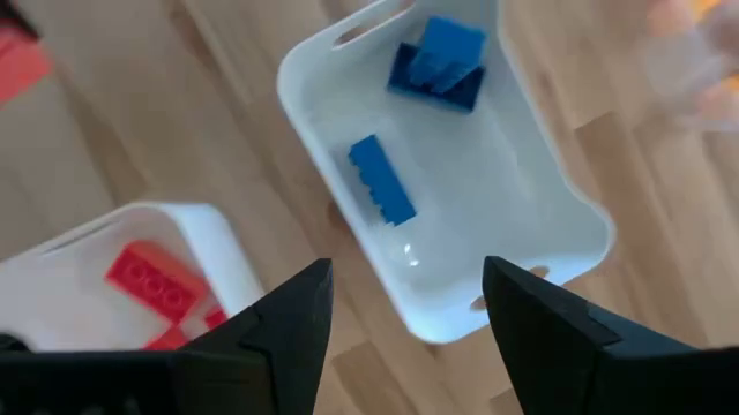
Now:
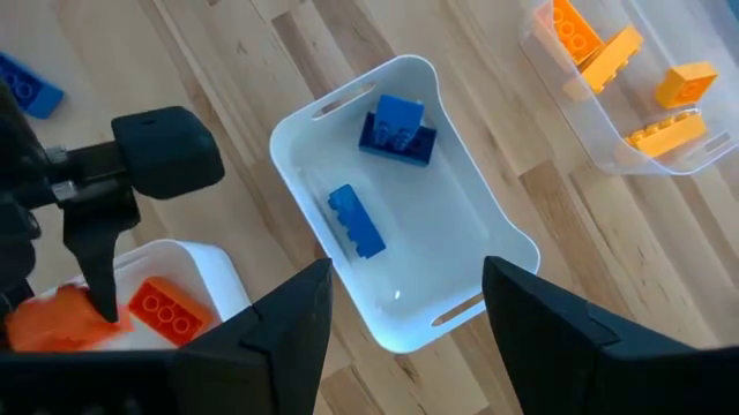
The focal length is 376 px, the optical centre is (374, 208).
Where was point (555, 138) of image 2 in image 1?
[625, 85]
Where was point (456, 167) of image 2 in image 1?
[505, 117]
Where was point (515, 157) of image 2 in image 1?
[573, 106]
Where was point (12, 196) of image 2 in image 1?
moved
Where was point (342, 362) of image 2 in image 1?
[356, 338]
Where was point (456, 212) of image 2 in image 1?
[499, 172]
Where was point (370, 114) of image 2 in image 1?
[404, 45]
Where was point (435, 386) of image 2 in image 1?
[462, 365]
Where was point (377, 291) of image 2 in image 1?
[401, 261]
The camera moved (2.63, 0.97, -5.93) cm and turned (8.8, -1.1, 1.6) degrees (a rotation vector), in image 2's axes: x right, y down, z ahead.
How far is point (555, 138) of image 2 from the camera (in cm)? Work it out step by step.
Same point in image 1: (625, 85)
Lens distortion: small
Without the rotation = (625, 85) rotated by (-8.8, 1.1, -1.6) degrees = (623, 138)
Shift in x = 623 - 555 = 68 px
Pixels from centre = 623 - 374 = 249 px
Depth = (focal length * move right - pixels from centre * move ahead) / shift = (376 * 2.63 - 249 * (-5.93)) / 68 = (988.88 - (-1476.57)) / 68 = 2465.45 / 68 = 36.3 cm
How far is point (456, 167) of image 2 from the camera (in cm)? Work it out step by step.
Same point in image 1: (505, 117)
Lens distortion: small
Without the rotation = (505, 117) rotated by (-8.8, 1.1, -1.6) degrees = (508, 172)
Shift in x = 508 - 456 = 52 px
Pixels from centre = 508 - 374 = 134 px
Depth = (focal length * move right - pixels from centre * move ahead) / shift = (376 * 2.63 - 134 * (-5.93)) / 52 = (988.88 - (-794.62)) / 52 = 1783.5 / 52 = 34.3 cm
